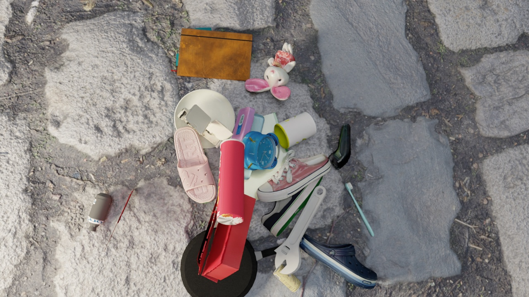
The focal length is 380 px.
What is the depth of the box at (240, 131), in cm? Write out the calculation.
Opposite edges: (260, 115), (244, 179)
Actual size across the view ≈ 20.3 cm
Size in pixels = √((260 - 244)² + (179 - 115)²) = 66 px
Depth = focal length × actual size / size in pixels = 380 × 20.3 / 66 = 116.9 cm
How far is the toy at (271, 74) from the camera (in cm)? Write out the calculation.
Opposite edges: (247, 90), (291, 46)
Actual size across the view ≈ 20.0 cm
Size in pixels = √((291 - 247)² + (90 - 46)²) = 62 px
Depth = focal length × actual size / size in pixels = 380 × 20.0 / 62 = 122.6 cm
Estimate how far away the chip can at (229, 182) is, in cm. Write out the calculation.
Opposite edges: (231, 139), (230, 225)
Actual size across the view ≈ 22.5 cm
Size in pixels = √((231 - 230)² + (225 - 139)²) = 86 px
Depth = focal length × actual size / size in pixels = 380 × 22.5 / 86 = 99.4 cm
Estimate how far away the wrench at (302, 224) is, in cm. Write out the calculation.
Opposite edges: (319, 185), (286, 274)
Actual size across the view ≈ 27.3 cm
Size in pixels = √((319 - 286)² + (274 - 185)²) = 95 px
Depth = focal length × actual size / size in pixels = 380 × 27.3 / 95 = 109.2 cm
